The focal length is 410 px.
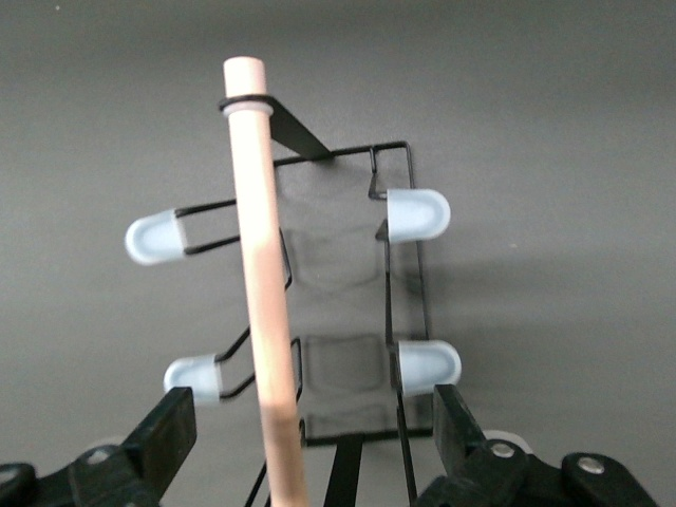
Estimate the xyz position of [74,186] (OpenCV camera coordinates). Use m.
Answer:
(-0.220, -0.059, 0.335)

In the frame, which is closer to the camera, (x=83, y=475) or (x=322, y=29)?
(x=83, y=475)

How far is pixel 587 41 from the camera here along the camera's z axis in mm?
286

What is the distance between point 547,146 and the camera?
11.64 inches

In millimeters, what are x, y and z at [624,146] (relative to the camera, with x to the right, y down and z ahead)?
(203, -80, 290)

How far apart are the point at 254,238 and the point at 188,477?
0.996ft

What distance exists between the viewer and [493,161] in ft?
0.986

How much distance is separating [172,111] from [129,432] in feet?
0.896

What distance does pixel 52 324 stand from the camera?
349 millimetres

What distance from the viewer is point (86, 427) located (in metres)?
0.355

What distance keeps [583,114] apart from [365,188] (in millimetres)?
164

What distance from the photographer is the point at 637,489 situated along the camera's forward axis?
0.295ft

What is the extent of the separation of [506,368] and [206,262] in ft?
0.821

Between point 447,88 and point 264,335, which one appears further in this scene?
point 447,88

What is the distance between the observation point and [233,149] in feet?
0.465

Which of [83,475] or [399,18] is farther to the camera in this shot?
[399,18]

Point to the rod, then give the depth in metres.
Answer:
[264,306], 0.145 metres

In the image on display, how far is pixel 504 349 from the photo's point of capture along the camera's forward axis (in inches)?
12.32
